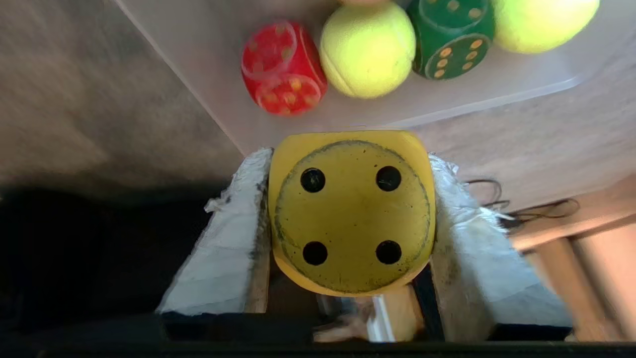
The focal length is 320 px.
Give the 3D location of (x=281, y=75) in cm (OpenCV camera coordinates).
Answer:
(-2.5, -7.3, 21.7)

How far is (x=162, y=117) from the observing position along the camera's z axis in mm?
302

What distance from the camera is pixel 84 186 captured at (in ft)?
1.258

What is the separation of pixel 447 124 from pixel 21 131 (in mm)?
460

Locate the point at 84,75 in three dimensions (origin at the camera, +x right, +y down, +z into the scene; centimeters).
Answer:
(-17.7, -8.3, 24.2)

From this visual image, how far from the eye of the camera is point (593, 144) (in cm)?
64.6

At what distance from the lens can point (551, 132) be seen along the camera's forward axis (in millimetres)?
538

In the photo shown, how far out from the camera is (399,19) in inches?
8.11

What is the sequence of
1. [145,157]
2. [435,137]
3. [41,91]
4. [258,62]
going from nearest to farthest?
1. [258,62]
2. [41,91]
3. [145,157]
4. [435,137]

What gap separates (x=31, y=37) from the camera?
20.8cm

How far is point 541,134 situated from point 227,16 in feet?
1.791

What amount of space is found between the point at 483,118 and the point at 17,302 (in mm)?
580

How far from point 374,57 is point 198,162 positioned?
0.261 meters

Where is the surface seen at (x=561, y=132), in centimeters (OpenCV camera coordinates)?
(42.1, -9.0, 54.9)

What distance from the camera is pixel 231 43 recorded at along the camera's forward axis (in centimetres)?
23.0

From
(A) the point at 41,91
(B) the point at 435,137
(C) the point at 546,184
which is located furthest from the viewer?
(C) the point at 546,184

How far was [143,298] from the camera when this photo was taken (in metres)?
0.352

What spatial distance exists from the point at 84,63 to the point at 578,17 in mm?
337

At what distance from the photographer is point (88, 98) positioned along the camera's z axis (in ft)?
0.862

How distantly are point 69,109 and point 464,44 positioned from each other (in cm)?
31.4

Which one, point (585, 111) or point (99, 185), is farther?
point (585, 111)

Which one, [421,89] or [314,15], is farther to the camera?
[421,89]

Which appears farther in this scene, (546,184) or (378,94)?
(546,184)
